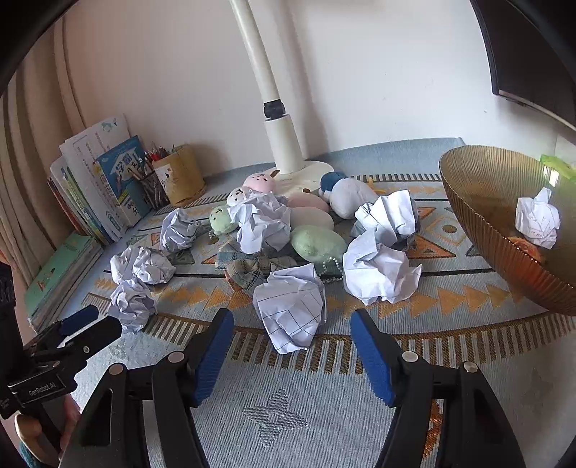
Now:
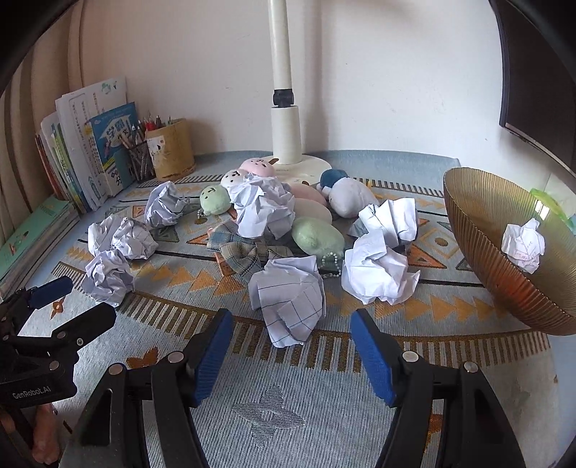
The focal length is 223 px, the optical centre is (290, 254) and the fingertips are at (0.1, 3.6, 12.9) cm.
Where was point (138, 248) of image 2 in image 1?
[156, 273]
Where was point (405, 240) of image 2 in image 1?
[404, 234]
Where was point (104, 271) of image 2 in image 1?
[126, 298]
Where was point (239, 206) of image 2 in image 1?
[241, 224]
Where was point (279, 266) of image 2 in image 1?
[279, 278]
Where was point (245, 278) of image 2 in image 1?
[250, 291]
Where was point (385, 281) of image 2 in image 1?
[380, 281]
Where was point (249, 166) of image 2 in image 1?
[251, 182]
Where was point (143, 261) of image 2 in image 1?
[163, 285]
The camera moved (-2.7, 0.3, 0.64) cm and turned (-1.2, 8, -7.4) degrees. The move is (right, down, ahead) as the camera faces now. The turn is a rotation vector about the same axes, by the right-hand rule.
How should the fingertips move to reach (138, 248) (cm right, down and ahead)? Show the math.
In image 1: (156, 273)
Lens distortion: too large to triangulate
Estimated depth ~ 20.2 cm
Right of the camera ~ -16.7 cm
Down from the camera ~ -0.7 cm
Offset = (right, down, depth) - fingertips = (-16.7, -0.7, 20.2) - (0.1, 3.6, 12.9) = (-16.8, -4.3, 7.3) cm
Between the fingers? no
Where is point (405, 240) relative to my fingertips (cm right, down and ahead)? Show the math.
In image 1: (404, 234)
Lens distortion: significant, but it mostly cancels in the depth
Corrected for the turn = (404, 234) rotated by (1.2, -8, 7.4) degrees = (369, 243)
Disparity in x = 369 - 405 = -36 px
Pixels from centre = 369 - 290 = 79 px
Depth = (focal length * move right - pixels from centre * move ahead) / disparity = (223 * (-2.7) - 79 * 0.64) / (-36) = (-602.1 - 50.56) / (-36) = -652.66 / (-36) = 18.1 cm
Right of the camera ~ 10.3 cm
Down from the camera ~ -1.3 cm
Offset = (right, down, depth) - fingertips = (10.3, -1.3, 18.1) - (0.1, 3.6, 12.9) = (10.2, -4.9, 5.2) cm
Between the fingers? no
